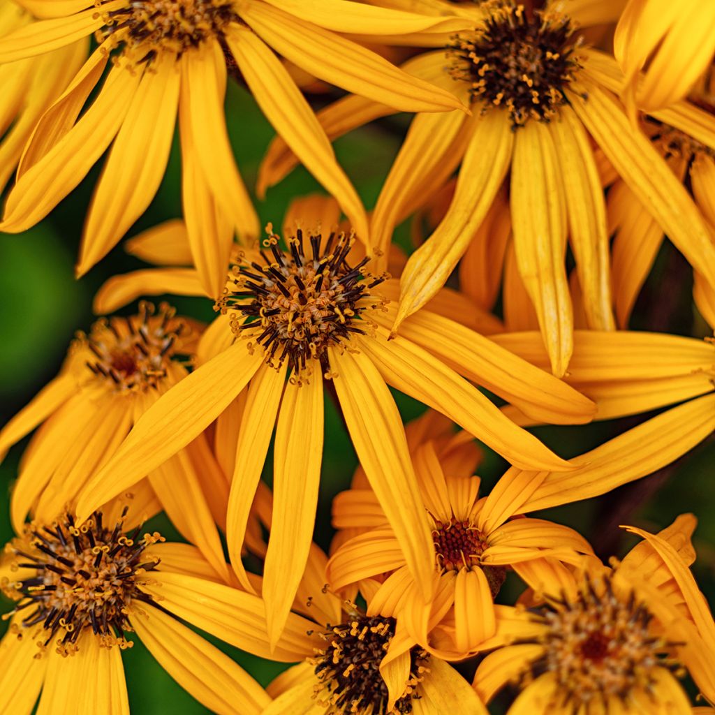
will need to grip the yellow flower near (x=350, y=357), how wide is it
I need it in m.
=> Approx. 0.075 meters.
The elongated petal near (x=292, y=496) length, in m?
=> Approx. 0.040 meters.
